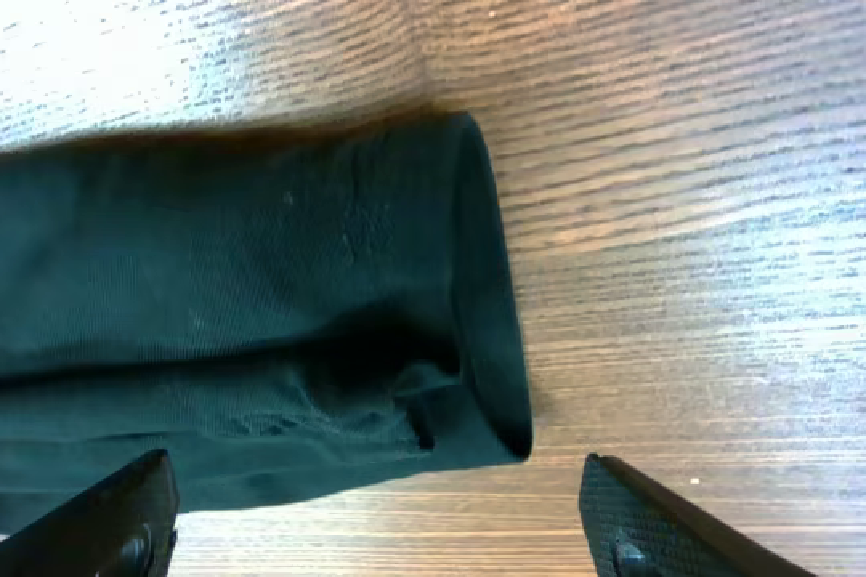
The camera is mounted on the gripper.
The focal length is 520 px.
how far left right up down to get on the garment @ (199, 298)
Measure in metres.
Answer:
left by 0.051 m, then up by 0.011 m
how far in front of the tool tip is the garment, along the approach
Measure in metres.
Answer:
0.052 m
